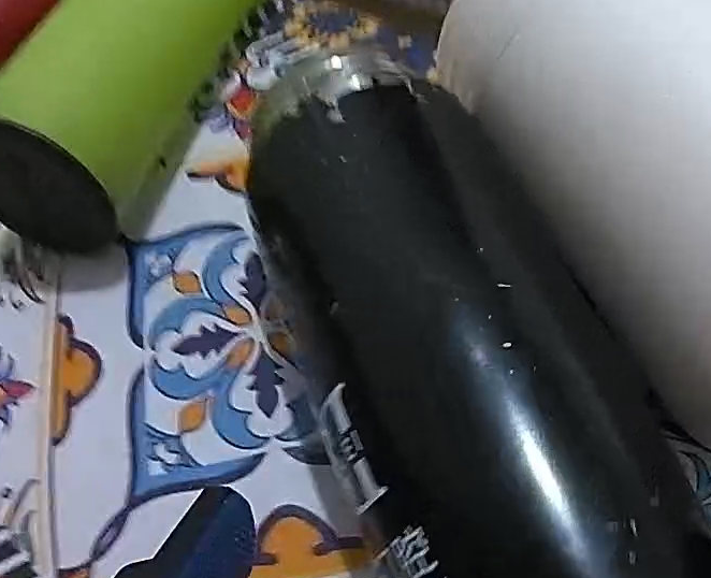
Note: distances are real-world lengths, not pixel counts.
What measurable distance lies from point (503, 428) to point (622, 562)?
0.029 metres

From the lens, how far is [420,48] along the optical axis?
0.815ft

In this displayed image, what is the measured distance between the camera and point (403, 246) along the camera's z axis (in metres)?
0.124

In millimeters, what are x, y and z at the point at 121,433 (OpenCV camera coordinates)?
(-69, 40, 181)

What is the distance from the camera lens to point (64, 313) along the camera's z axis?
0.207 m

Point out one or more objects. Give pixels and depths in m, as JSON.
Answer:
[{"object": "white cup", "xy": [702, 170], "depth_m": 0.111}, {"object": "green cup", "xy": [134, 42], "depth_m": 0.195}, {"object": "black flask", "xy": [511, 428], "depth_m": 0.103}]

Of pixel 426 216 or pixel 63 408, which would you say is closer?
pixel 426 216

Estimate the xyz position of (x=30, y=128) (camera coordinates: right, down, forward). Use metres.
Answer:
(-0.093, -0.045, 0.167)

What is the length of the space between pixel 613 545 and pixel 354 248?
0.071m

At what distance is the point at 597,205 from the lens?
13.3 centimetres

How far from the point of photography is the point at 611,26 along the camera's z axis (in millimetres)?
128

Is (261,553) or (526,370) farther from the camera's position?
(261,553)

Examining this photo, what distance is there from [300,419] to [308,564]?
0.127 feet

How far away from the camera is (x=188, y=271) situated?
0.207 metres

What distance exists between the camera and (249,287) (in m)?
0.200

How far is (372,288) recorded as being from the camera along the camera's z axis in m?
0.122

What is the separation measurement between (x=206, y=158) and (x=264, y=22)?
0.264 feet
